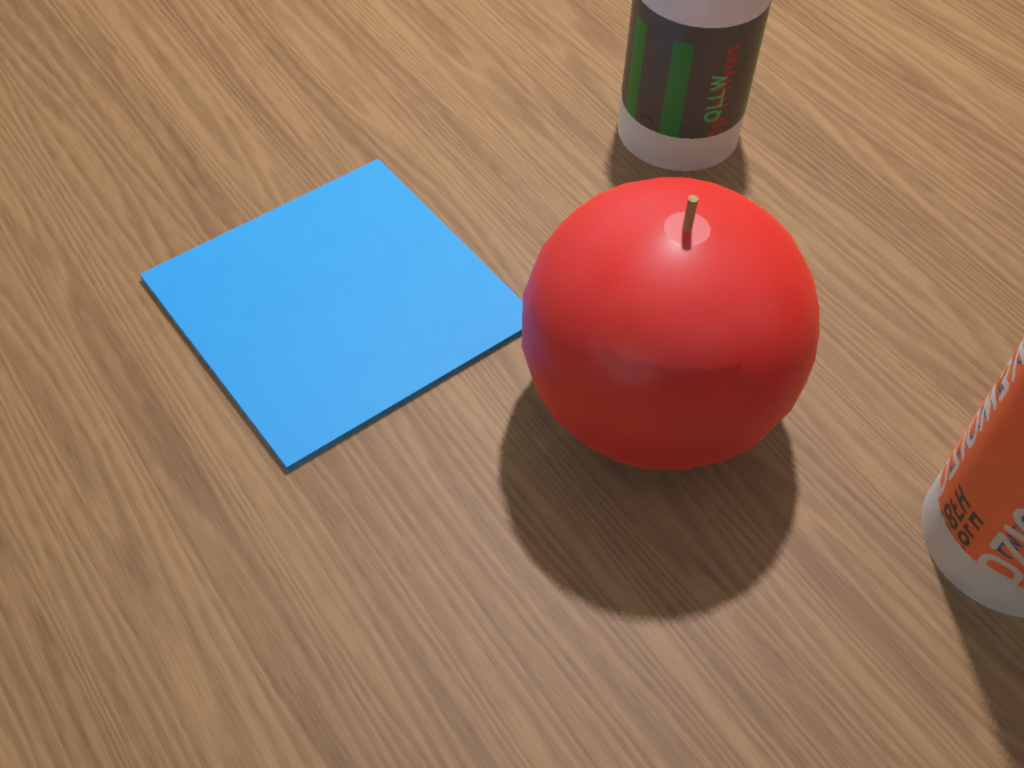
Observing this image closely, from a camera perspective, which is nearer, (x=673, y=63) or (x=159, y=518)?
(x=159, y=518)

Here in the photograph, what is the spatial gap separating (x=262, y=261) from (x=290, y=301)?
21 mm

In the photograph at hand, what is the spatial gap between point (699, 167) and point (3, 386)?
24.3cm

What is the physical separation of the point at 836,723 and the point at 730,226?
0.13 meters

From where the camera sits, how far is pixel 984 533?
0.28 m

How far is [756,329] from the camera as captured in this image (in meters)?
0.27

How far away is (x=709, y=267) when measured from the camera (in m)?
0.27

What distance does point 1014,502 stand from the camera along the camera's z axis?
267 millimetres

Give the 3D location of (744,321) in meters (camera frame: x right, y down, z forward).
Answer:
(0.057, -0.015, 0.269)

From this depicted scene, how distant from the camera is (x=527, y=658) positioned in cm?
28.7

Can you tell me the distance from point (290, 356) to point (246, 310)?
0.02 m

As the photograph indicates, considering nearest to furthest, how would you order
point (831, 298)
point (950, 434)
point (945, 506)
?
point (945, 506) → point (950, 434) → point (831, 298)

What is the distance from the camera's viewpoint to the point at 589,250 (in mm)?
280

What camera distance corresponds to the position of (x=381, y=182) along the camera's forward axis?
1.273ft

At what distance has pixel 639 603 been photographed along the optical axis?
297mm

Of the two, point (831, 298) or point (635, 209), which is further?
point (831, 298)

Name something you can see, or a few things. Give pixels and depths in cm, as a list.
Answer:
- tile [335,309]: 35.3 cm

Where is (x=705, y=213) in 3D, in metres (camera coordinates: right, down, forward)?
(0.049, -0.043, 0.280)
